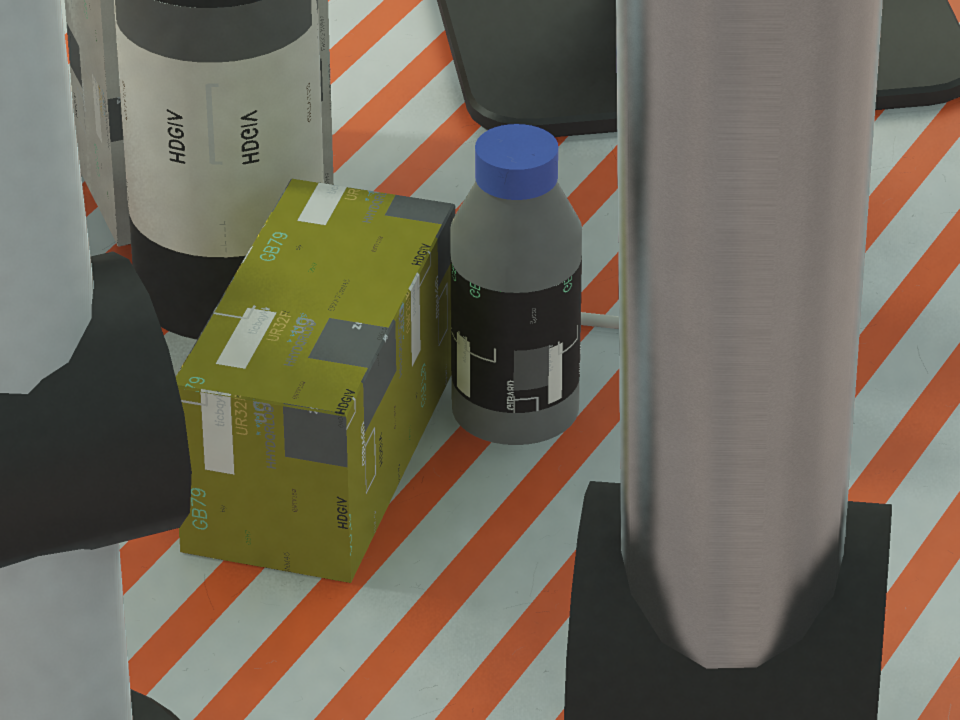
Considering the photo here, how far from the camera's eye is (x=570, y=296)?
4.466ft

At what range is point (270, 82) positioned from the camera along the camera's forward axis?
137.9 centimetres

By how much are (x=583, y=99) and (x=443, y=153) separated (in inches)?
2.55

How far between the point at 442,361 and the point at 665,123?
0.565 metres

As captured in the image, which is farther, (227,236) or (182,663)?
(227,236)

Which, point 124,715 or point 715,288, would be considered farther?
point 124,715

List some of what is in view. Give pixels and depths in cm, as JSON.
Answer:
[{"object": "box", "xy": [317, 379], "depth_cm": 129.5}]

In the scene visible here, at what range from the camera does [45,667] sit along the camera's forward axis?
112.2 centimetres

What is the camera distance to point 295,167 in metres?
1.410

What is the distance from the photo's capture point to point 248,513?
131.7 cm

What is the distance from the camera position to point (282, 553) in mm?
1324

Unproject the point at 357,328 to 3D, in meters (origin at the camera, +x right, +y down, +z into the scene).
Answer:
(-0.043, -0.011, 1.320)

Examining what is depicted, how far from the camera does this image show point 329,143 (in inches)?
59.09

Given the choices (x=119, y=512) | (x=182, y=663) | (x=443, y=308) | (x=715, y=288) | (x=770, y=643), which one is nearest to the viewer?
(x=715, y=288)

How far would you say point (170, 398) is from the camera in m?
1.079

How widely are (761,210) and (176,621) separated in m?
0.497

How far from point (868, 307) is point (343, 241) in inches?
8.86

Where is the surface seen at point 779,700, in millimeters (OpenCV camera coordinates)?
(81, 92, 1006)
